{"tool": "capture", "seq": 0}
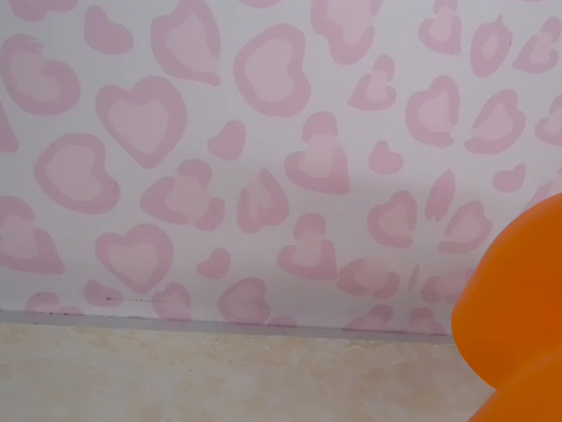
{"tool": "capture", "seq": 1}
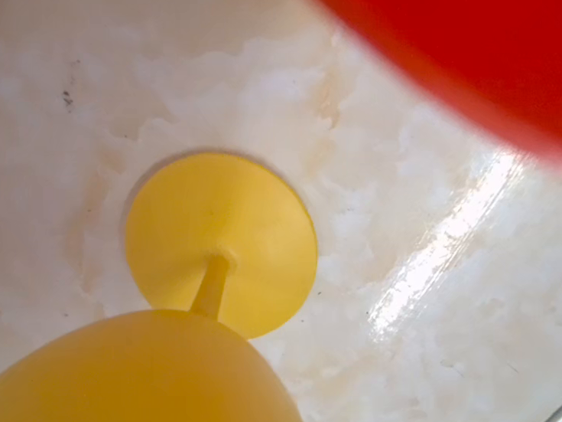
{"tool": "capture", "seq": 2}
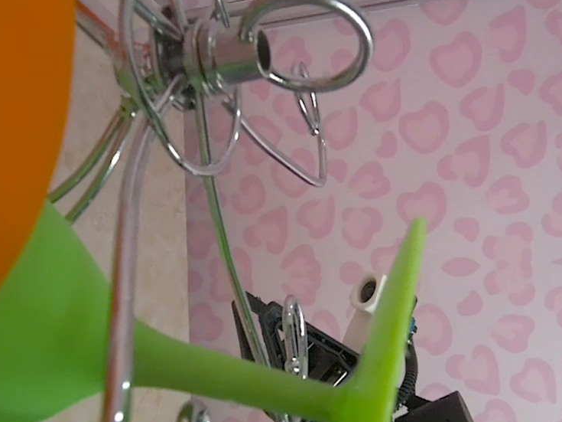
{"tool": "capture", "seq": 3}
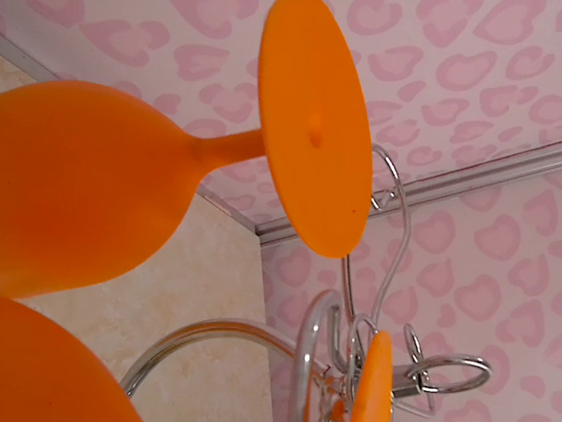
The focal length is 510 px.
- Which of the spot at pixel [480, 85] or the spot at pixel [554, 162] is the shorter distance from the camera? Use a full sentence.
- Out of the spot at pixel [480, 85] and the spot at pixel [554, 162], closest to the camera is the spot at pixel [480, 85].
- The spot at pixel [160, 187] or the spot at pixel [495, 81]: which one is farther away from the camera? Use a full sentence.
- Between the spot at pixel [495, 81] and the spot at pixel [160, 187], the one that lies farther from the camera is the spot at pixel [495, 81].
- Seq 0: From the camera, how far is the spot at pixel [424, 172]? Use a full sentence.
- From where the picture was taken, the spot at pixel [424, 172] is about 0.53 metres away.
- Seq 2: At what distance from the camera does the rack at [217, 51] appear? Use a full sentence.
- The rack at [217, 51] is at a depth of 0.14 metres.
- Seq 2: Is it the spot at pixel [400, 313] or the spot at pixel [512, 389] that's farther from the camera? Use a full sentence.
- Of the spot at pixel [400, 313] and the spot at pixel [512, 389], the more distant from the viewpoint is the spot at pixel [512, 389].
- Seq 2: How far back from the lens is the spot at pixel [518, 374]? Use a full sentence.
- From where the picture was taken, the spot at pixel [518, 374] is about 0.68 metres away.
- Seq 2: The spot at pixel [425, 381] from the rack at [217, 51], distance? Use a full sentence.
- The estimated distance from the rack at [217, 51] to the spot at pixel [425, 381] is 0.68 metres.
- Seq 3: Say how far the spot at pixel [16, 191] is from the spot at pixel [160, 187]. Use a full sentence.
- The spot at pixel [16, 191] and the spot at pixel [160, 187] sit about 0.05 metres from each other.
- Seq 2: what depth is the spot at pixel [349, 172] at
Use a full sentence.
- The spot at pixel [349, 172] is at a depth of 0.79 metres.
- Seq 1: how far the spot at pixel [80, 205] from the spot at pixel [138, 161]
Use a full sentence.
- A straight line from the spot at pixel [80, 205] to the spot at pixel [138, 161] would be 0.03 metres long.
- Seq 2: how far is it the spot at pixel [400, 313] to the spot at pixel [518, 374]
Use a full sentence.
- A straight line from the spot at pixel [400, 313] to the spot at pixel [518, 374] would be 0.70 metres long.
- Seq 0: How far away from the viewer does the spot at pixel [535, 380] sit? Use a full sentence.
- The distance from the camera to the spot at pixel [535, 380] is 0.17 metres.
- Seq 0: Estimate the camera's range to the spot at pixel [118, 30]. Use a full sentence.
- Looking through the camera, the spot at pixel [118, 30] is about 0.45 metres away.
